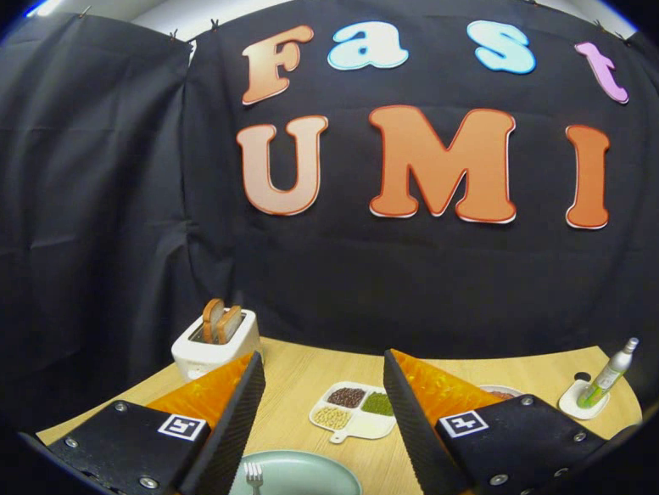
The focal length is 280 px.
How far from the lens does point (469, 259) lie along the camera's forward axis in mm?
622

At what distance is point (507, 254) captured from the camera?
0.58 m

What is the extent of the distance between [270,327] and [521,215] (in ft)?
2.85

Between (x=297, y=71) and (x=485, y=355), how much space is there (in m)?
1.10

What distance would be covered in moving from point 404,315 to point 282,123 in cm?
71.4

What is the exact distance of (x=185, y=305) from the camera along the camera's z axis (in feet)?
3.01

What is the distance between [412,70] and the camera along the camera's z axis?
0.55 meters

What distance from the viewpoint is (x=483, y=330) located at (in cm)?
64.4

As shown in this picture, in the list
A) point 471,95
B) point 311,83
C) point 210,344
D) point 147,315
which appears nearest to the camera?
point 210,344

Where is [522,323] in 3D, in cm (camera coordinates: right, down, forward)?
(52.2, 23.9, 59.7)

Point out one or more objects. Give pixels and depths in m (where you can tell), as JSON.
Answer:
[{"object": "white toaster", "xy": [215, 344]}, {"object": "slim spray bottle", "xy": [608, 373]}, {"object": "pale green plate", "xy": [304, 489]}, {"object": "pale wooden table", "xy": [292, 412], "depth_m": 0.458}, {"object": "white divided dish", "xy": [359, 415], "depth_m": 0.438}, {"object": "white stand", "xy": [580, 401]}]

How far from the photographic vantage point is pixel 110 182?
65.1 centimetres

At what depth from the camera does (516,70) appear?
0.44m

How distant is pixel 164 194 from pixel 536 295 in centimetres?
119.3

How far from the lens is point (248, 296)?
0.93m

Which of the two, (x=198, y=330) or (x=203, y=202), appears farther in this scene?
(x=203, y=202)

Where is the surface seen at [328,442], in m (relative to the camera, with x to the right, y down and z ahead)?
(0.000, 0.396, 0.374)

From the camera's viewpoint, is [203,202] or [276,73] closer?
[276,73]
